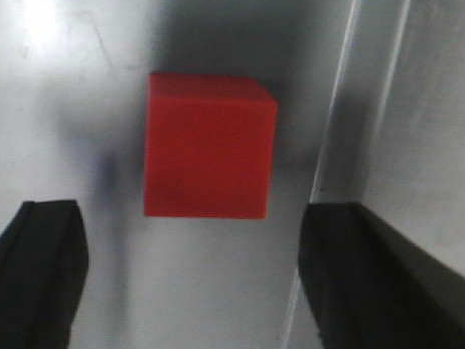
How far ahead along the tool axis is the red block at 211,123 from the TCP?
Roughly 1.9 centimeters
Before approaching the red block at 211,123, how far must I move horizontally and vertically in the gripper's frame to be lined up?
Right by 0.8 centimeters, up by 2.0 centimeters
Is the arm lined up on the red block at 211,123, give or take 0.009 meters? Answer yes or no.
No
